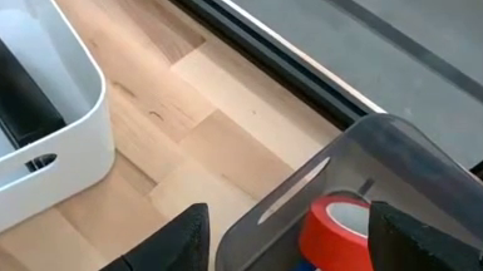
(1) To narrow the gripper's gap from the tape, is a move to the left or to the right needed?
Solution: right
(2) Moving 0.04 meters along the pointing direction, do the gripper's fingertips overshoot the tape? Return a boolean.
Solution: false
